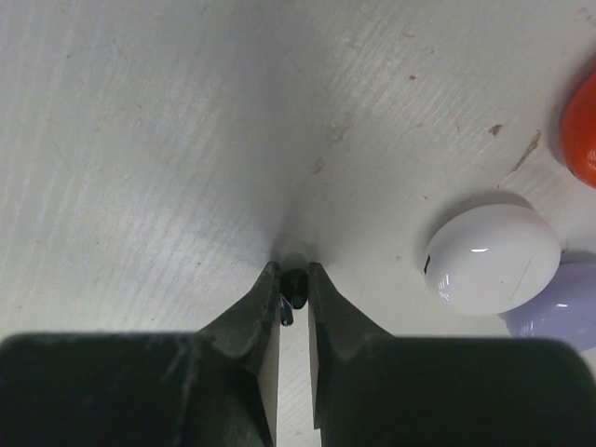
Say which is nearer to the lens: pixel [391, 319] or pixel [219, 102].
Pixel [219, 102]
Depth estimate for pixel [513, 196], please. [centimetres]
13.6 centimeters
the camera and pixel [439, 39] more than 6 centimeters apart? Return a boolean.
True
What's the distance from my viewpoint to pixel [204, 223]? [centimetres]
13.6 centimeters
